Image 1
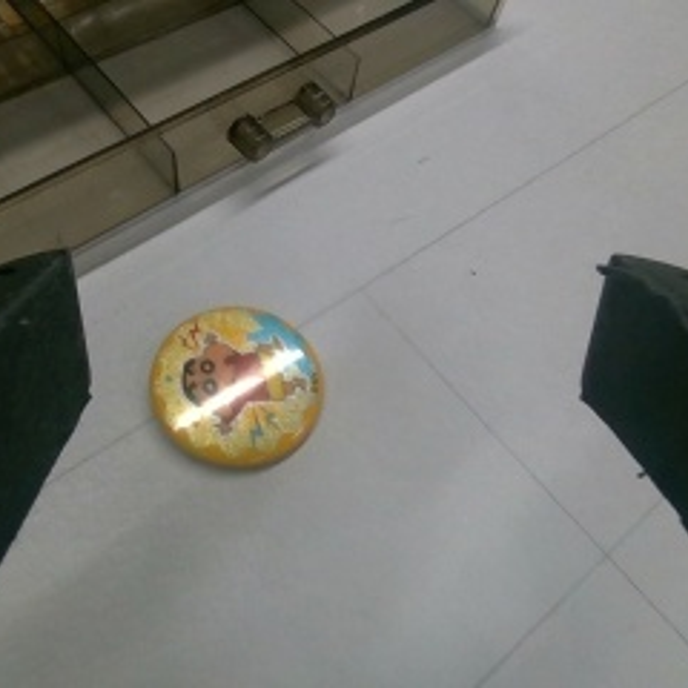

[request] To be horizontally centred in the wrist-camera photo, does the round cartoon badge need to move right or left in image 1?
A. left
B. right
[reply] B
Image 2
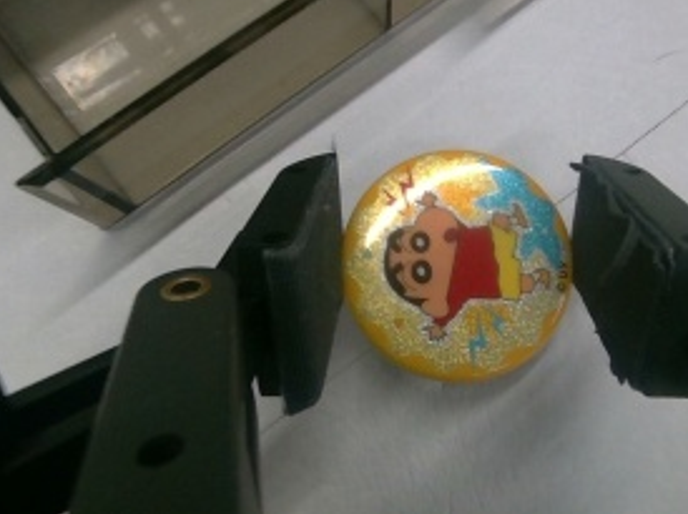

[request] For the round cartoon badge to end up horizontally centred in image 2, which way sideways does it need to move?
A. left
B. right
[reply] A
